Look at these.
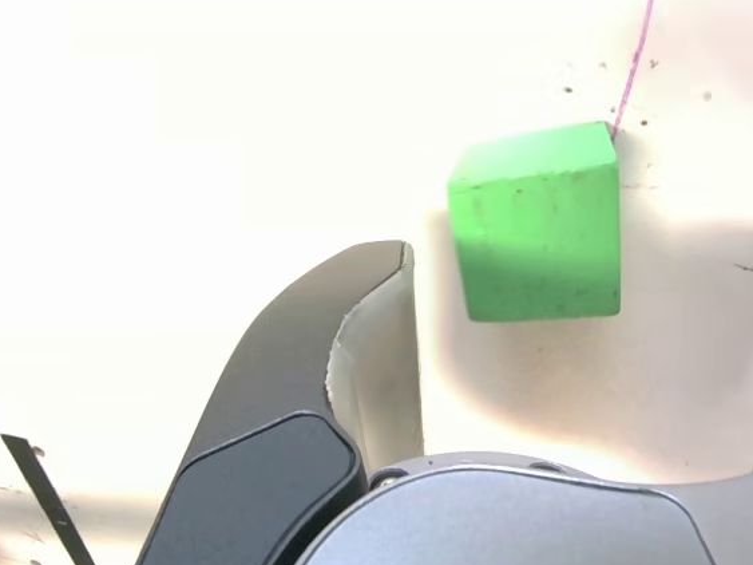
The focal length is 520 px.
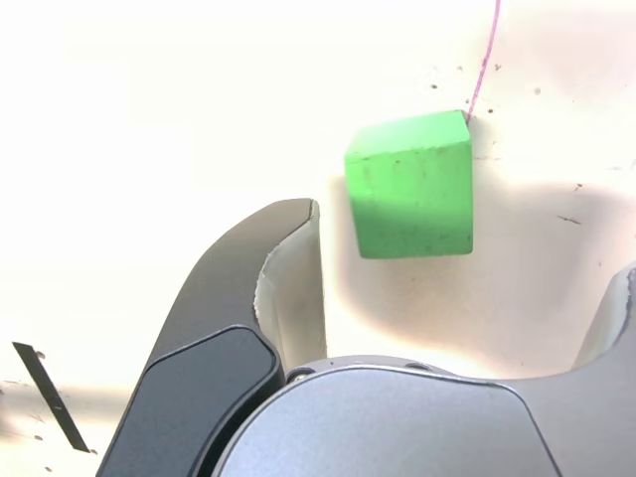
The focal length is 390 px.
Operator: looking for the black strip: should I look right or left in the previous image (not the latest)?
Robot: left
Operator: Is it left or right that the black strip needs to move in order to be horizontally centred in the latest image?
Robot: right
